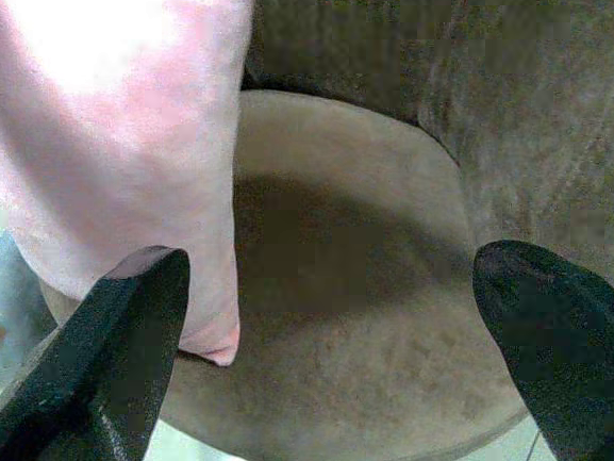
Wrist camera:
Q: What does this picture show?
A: It shows a close view down onto a soft brownish chair seat with a pale pink pillow on the left and two dark gripper fingers at the lower edges.
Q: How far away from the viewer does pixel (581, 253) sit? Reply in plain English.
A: Depth: 351 mm.
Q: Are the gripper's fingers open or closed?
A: The gripper's fingers are open, with a wide gap between them.
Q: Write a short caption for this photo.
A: A pink pillow rests on the rounded seat of a brown upholstered chair, seen from between two dark gripper fingers.
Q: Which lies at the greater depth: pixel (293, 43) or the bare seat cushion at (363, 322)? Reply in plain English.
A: Looks like pixel (293, 43).
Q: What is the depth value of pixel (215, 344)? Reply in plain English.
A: Close to 414 mm.
